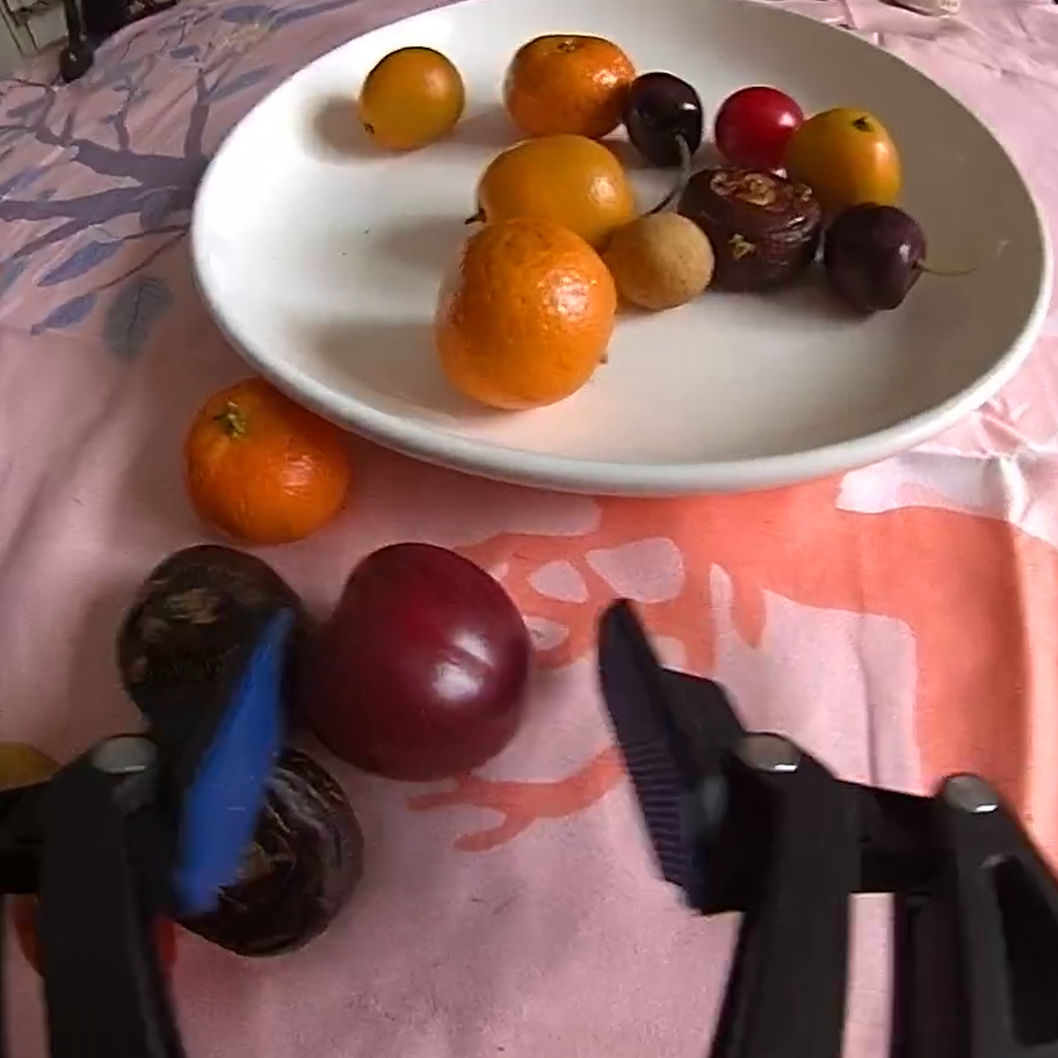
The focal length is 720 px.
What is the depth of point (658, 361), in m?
0.17
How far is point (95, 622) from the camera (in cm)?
15.1
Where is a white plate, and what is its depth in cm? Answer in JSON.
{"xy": [901, 422], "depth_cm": 11.1}
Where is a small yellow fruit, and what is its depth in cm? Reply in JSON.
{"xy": [4, 768], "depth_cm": 11.1}
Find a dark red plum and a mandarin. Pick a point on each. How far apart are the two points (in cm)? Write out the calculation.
Dark red plum: at (425, 661), depth ≈ 10.5 cm
Mandarin: at (265, 463), depth ≈ 14.3 cm
Offset across the image ≈ 4.5 cm
Depth offset = 14.3 − 10.5 = 3.8 cm
Total distance = √(offset across the image² + depth offset²) = √(4.5² + 3.8²) = 5.9 cm
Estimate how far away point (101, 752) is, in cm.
7.5
